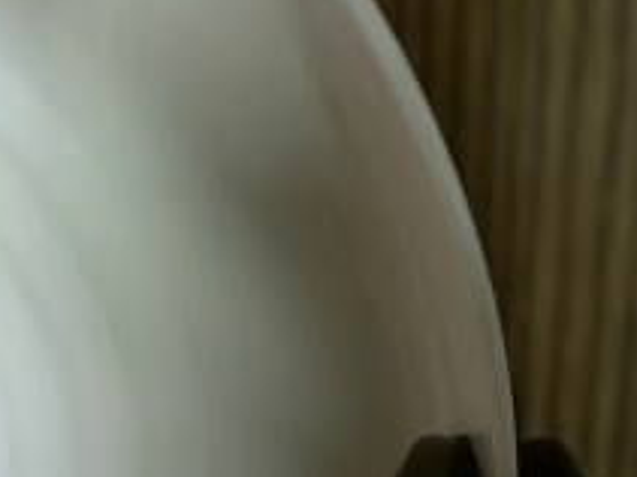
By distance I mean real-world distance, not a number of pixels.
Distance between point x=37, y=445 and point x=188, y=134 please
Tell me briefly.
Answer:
Just about 1.6 inches.
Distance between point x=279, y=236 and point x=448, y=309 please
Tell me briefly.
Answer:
Just about 0.7 inches.
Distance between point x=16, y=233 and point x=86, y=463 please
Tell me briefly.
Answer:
Just about 1.1 inches.
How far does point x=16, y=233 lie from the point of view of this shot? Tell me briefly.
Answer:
Roughly 4.2 inches from the viewpoint.
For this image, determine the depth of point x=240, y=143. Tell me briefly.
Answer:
It's 3.8 inches away.
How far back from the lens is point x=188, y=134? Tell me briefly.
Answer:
3.8 inches.
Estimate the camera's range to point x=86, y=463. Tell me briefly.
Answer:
Somewhere near 4.5 inches.
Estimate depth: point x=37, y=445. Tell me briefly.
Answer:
Close to 4.5 inches.
